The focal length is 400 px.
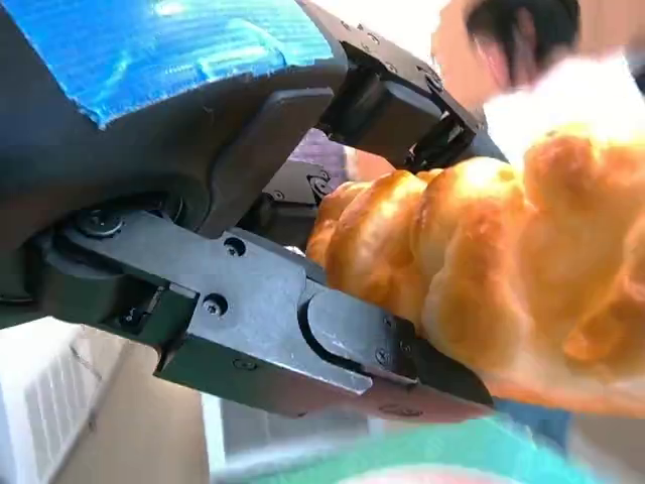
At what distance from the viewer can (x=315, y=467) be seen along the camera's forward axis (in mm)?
390

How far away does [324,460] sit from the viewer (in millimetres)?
402

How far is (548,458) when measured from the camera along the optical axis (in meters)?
0.38
